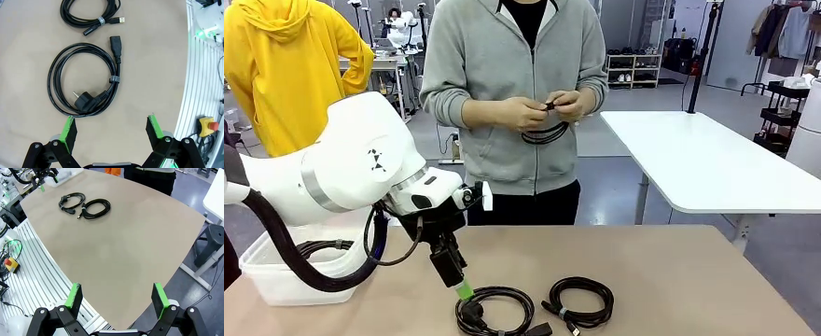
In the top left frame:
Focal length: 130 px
For the point at column 21, row 64 and the point at column 163, row 148, how much farther from the camera is the first? Tell me briefly.
It's 16.4 centimetres farther away.
Give the depth of the plug coil located at column 84, row 102 relative to the camera. Tell me briefly.
Around 23.5 centimetres.
How far off is the smaller coil located at column 100, row 21 from whoever took this picture? Tell me briefly.
The camera is 25.3 centimetres from the smaller coil located at column 100, row 21.
How far does the camera sit from the point at column 20, row 23? Tell me briefly.
The depth is 24.4 centimetres.
I want to know how far the point at column 156, row 109 is from the camera. Tell me briefly.
Around 29.1 centimetres.
How far from the camera would you say the point at column 58, row 131 is? Tell me briefly.
I'd say 26.1 centimetres.
